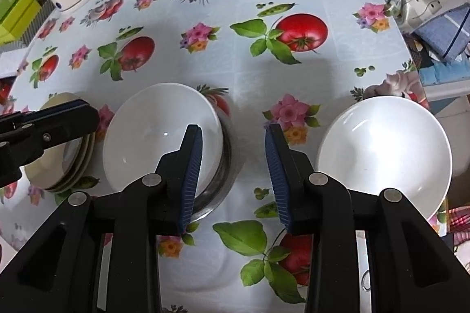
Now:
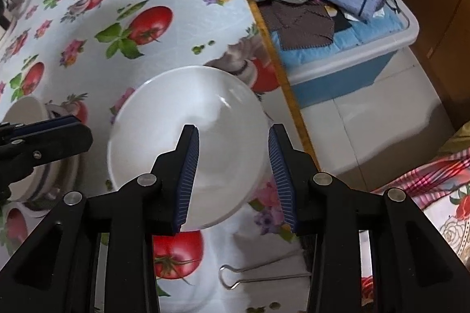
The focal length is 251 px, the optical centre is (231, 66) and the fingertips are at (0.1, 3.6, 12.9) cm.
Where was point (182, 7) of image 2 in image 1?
[335, 22]
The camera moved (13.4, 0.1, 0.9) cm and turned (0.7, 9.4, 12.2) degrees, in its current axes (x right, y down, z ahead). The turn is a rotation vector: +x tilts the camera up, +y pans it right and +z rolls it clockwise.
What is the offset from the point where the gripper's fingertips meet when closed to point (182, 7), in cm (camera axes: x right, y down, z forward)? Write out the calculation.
Match in image 1: (335, 22)
Lens distortion: too large to triangulate
Depth by eye ≈ 31.2 cm
Right of the camera ≈ -6.2 cm
Down from the camera ≈ -7.7 cm
From the fingertips = (right, down, depth) - fingertips = (-6.2, -7.7, 31.2) - (0.1, 3.6, 12.9) = (-6.3, -11.3, 18.3) cm
Between the fingers? no
